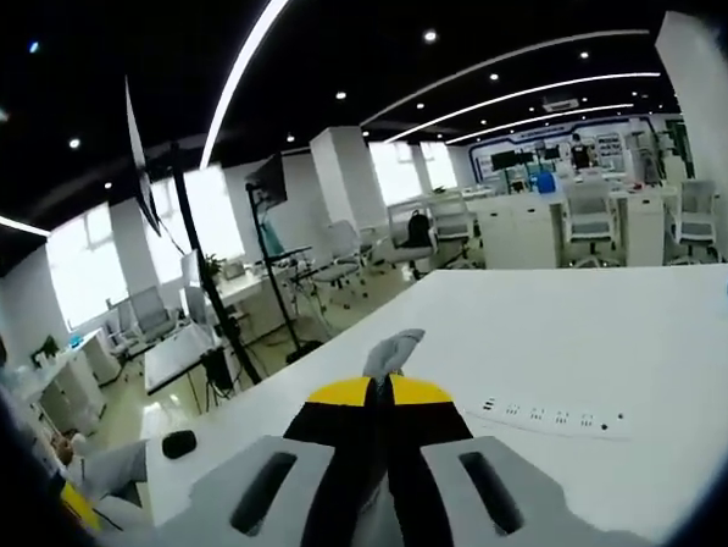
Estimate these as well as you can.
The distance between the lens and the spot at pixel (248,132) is 351 centimeters.
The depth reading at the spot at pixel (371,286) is 355 centimeters.
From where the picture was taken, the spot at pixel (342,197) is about 425 centimeters away.
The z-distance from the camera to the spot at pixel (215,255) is 283 centimeters.
